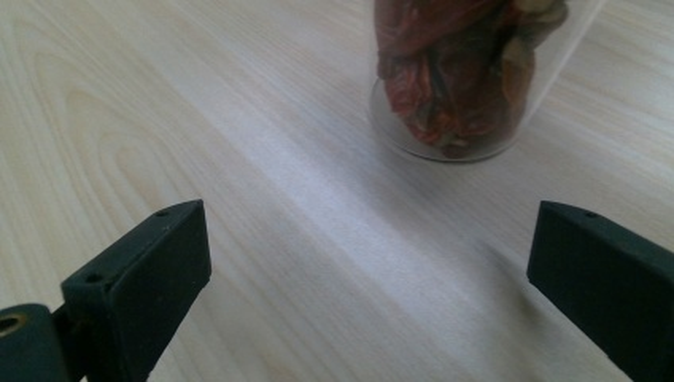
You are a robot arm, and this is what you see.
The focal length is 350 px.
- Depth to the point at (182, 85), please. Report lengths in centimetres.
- 16 centimetres
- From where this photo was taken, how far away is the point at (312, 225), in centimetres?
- 12 centimetres
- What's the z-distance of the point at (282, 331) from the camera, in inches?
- 4 inches
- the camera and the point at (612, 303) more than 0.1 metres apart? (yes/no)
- No
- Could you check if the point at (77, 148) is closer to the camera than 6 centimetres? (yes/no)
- No
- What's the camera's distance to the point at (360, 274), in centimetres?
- 11 centimetres
